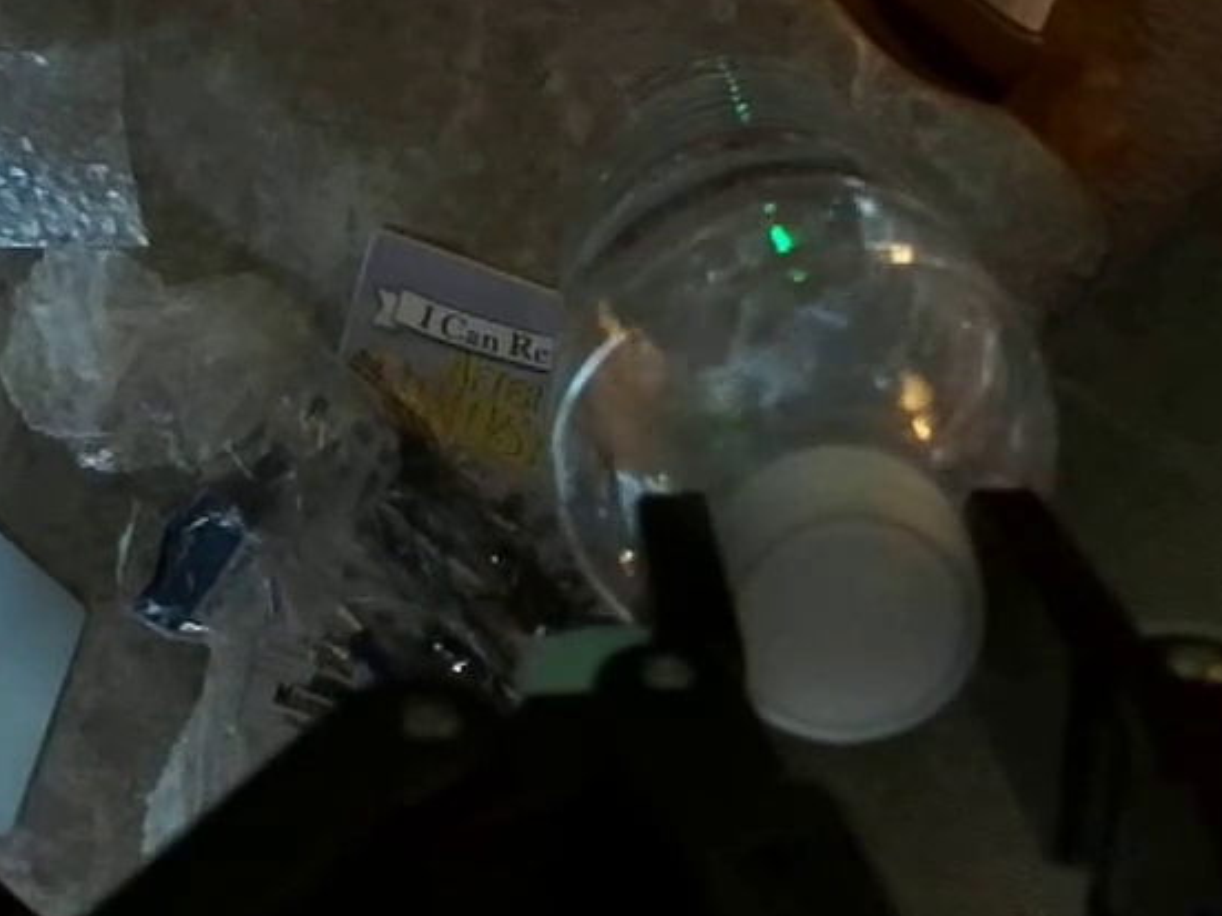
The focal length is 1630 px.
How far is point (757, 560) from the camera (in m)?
0.17
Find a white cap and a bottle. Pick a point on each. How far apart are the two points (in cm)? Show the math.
White cap: at (846, 540), depth ≈ 16.4 cm
Bottle: at (797, 344), depth ≈ 20.2 cm
Gap across the image ≈ 2.1 cm
Depth gap = 20.2 - 16.4 = 3.8 cm
Straight-line distance = sqrt(gap across the image^2 + depth gap^2) = sqrt(2.1^2 + 3.8^2) = 4.3 cm
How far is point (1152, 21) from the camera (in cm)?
108.8
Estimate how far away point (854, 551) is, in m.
0.16
